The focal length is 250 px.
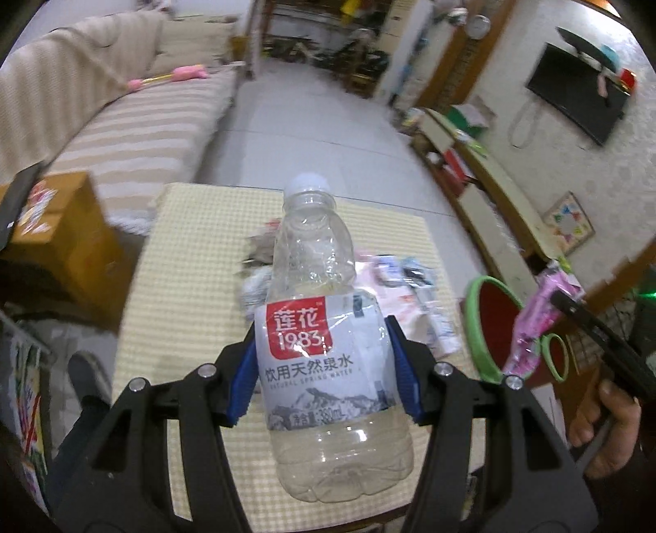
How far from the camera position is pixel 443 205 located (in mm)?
1571

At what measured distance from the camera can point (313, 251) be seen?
4.66 inches

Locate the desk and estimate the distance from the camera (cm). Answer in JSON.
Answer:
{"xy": [193, 246], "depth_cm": 34.2}

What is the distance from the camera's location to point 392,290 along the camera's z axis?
0.257m

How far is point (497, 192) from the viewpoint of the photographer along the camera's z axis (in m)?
1.190

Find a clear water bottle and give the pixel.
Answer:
(328, 349)

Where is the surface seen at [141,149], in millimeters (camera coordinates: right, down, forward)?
(-516, -302, 514)

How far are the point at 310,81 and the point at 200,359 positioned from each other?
3.315 m

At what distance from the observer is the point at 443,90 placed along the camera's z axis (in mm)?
1947

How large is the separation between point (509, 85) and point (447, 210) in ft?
4.139

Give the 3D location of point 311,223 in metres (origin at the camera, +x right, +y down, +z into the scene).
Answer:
(-0.008, -0.018, 0.130)

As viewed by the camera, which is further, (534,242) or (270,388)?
(534,242)

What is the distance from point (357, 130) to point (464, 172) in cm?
94.5

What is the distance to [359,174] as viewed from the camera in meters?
1.460

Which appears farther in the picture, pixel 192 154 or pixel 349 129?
pixel 349 129

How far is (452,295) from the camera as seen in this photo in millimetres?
441

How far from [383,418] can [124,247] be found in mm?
499

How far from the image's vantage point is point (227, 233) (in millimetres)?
375
